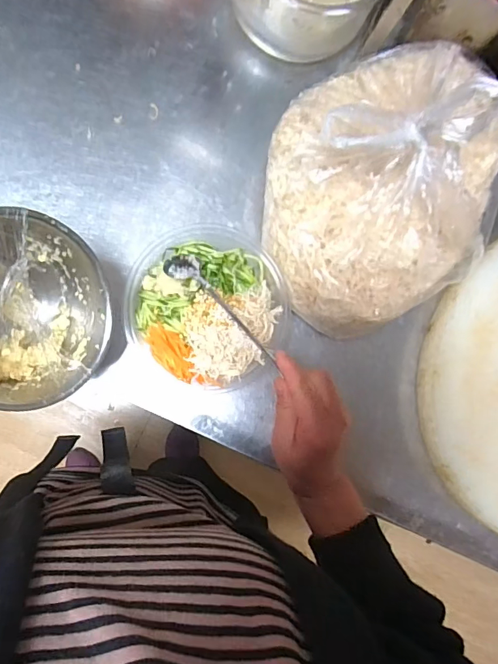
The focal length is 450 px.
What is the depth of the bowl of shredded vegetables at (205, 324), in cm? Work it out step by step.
Endpoints: (206, 224), (206, 390)
True span ~ 17.7 cm
Span in pixels = 390 - 224 = 166 px
Distance from the camera = focal length * true span / span in pixels = 450 * 17.7 / 166 = 48.0 cm
